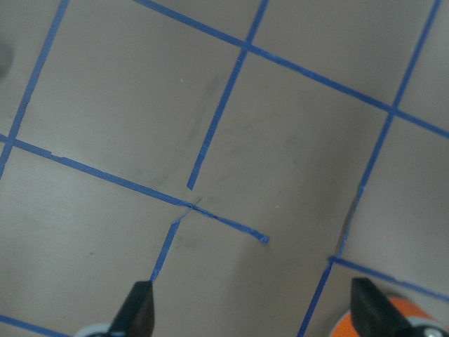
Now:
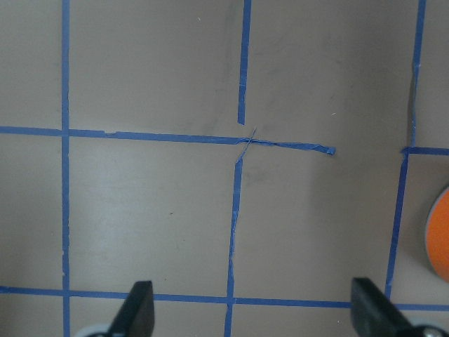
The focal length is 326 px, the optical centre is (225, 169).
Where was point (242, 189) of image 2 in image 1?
[170, 251]
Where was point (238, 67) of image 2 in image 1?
[203, 136]
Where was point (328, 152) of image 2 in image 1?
[262, 240]
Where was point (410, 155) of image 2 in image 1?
[333, 264]
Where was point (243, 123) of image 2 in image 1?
[191, 189]
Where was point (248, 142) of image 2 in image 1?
[190, 208]
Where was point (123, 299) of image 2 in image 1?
[11, 326]
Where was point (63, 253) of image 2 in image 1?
out of view
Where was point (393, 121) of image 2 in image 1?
[328, 230]
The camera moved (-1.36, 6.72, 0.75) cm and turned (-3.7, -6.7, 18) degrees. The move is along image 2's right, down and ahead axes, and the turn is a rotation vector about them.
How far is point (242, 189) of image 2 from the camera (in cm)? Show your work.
In image 1: (170, 251)
Lens distortion: small
Corrected for the turn = (170, 251) rotated by (3.7, 6.7, -18) degrees = (233, 235)
Parallax in y = 235 − 189 = 46 px
Pixels from centre = 235 − 169 = 66 px
Depth = (focal length × move down − pixels from centre × move ahead) ÷ parallax = (326 × 6.72 − 66 × 0.75) ÷ 46 = (2190.72 − 49.5) ÷ 46 = 2141.22 ÷ 46 = 46.5 cm
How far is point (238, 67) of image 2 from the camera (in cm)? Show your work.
In image 1: (203, 136)
Lens distortion: small
Corrected for the turn = (203, 136) rotated by (3.7, 6.7, -18) degrees = (228, 118)
Parallax in y = 118 − 67 = 51 px
Pixels from centre = 118 − 169 = -51 px
Depth = (focal length × move down − pixels from centre × move ahead) ÷ parallax = (326 × 6.72 − (-51) × 0.75) ÷ 51 = (2190.72 − (-38.25)) ÷ 51 = 2228.97 ÷ 51 = 43.7 cm
